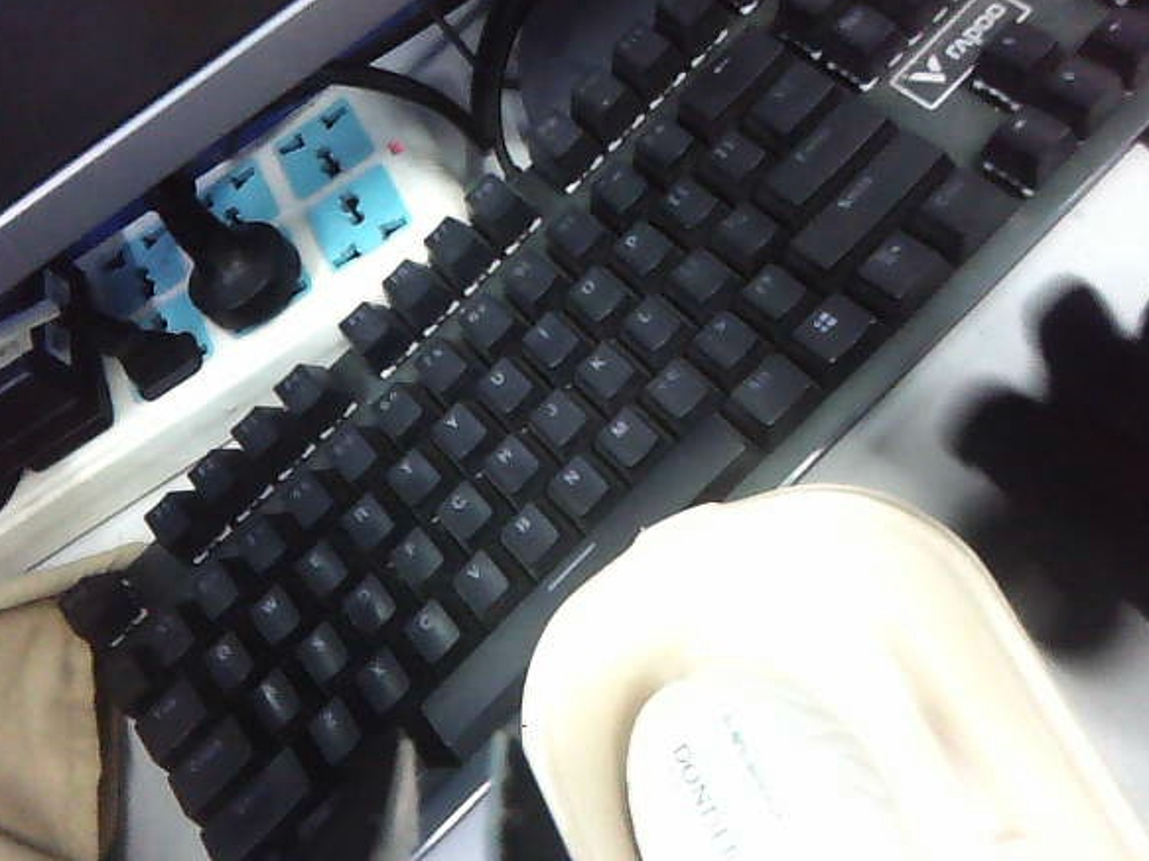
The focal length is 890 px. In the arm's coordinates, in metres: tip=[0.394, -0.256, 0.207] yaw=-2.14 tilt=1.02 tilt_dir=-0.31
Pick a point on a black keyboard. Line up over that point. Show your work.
Black keyboard: at (655, 314)
Going straight down, the gripper lands at: (703, 804)
Gap right in the picture ≈ -0.007 m
Gap up in the picture ≈ 0.127 m
Picture right, in the arm's axes = (cos(yaw), sin(yaw)) = (cos(-2.14), sin(-2.14)) = (-0.539, -0.842)
Picture up, in the arm's axes = (-sin(yaw), cos(yaw)) = (0.842, -0.539)
Move = gap right * picture right + gap up * picture up = -0.007 * (-0.539, -0.842) + 0.127 * (0.842, -0.539) = (0.111, -0.063) m
New position = tip + move = (0.394, -0.256) + (0.111, -0.063) = (0.505, -0.319) m
Length of the move = sqrt(0.111^2 + (-0.063)^2) = 0.128 m
Lined up before the move (within 0.02 m)? 0.128 >= 0.02, so no
